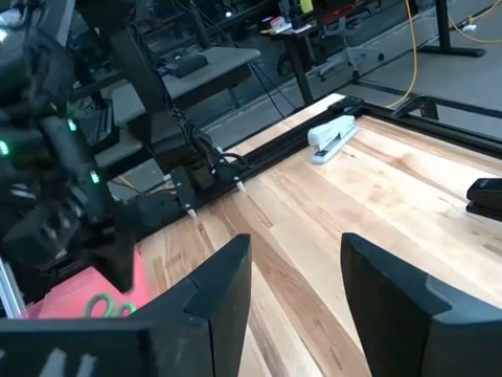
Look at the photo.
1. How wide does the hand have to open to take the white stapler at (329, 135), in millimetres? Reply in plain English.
Somewhere near 56 millimetres.
